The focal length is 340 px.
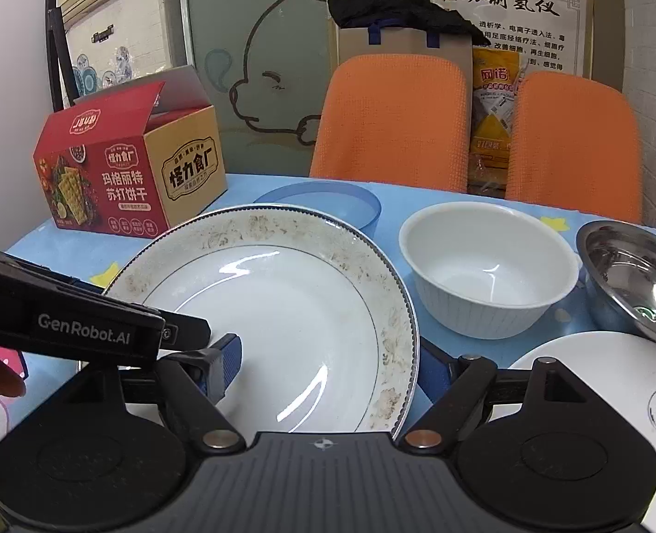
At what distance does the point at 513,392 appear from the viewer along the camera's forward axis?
83mm

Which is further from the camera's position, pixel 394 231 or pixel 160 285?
pixel 394 231

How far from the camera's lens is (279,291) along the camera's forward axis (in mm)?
173

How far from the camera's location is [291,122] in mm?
1360

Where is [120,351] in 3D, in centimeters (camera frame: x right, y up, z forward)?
(-6.1, -2.6, 8.7)

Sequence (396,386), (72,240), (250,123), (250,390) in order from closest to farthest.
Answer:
(396,386) < (250,390) < (72,240) < (250,123)

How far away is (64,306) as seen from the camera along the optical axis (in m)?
0.069

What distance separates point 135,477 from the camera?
1.64 inches

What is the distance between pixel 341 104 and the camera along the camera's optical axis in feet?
2.468

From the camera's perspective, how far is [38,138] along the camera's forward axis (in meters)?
0.460

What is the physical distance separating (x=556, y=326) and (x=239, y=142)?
1544mm

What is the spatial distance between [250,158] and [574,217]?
1.442 metres

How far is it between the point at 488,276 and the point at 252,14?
143.2 cm

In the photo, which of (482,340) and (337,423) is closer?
(337,423)

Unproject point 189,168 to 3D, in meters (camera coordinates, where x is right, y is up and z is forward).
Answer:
(-0.142, 0.099, 0.326)

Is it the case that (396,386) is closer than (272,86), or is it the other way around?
(396,386)

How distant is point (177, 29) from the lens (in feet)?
4.093

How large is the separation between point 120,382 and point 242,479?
0.162ft

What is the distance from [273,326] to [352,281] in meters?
0.044

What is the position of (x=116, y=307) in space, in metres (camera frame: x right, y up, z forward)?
(-0.063, -0.013, 0.089)

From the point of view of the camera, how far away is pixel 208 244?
18.5cm

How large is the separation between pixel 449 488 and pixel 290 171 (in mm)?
1536

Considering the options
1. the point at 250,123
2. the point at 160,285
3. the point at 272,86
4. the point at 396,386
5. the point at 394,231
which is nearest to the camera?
the point at 396,386
